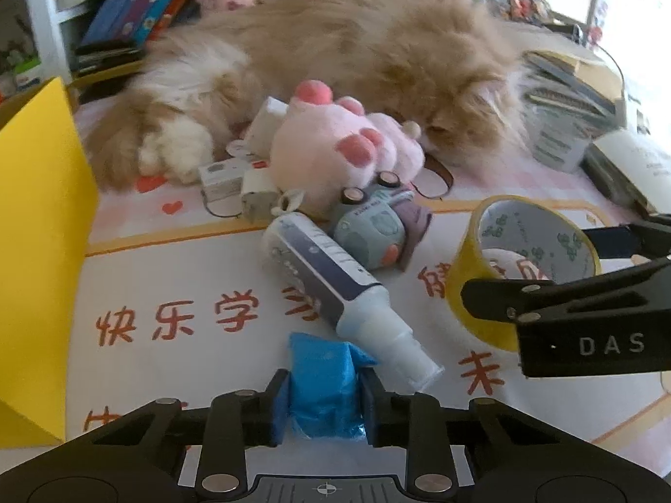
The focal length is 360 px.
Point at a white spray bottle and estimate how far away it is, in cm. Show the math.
Location: (326, 274)
Opposite edges: (328, 322), (378, 280)
Span in pixels = sqrt((378 - 328)**2 + (322 - 280)**2) = 65 px
True span ~ 3.1 cm
Distance = focal length * true span / span in pixels = 360 * 3.1 / 65 = 17.2 cm
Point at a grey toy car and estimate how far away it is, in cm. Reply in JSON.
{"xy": [370, 231], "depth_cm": 19.0}
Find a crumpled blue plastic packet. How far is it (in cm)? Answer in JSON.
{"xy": [322, 362], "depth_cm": 14.0}
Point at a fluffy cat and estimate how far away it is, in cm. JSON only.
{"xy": [326, 60], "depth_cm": 29.8}
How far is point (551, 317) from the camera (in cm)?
9.7
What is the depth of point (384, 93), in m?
0.296
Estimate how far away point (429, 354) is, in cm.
18.3
